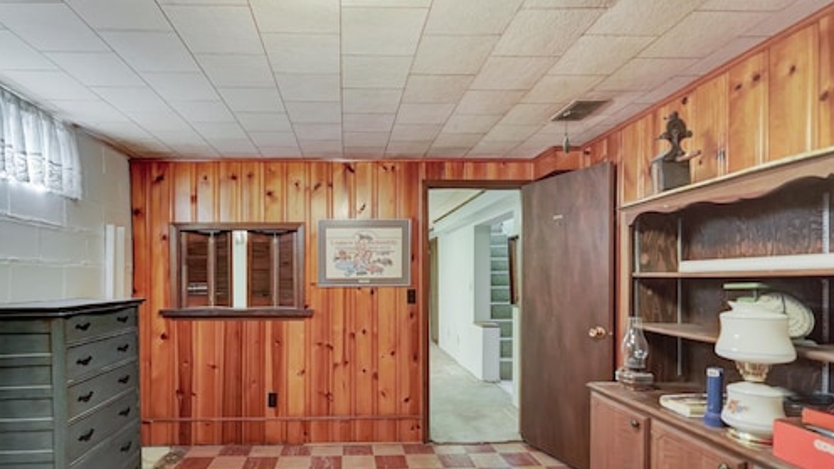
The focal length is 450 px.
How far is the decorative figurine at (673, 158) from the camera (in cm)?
212.3
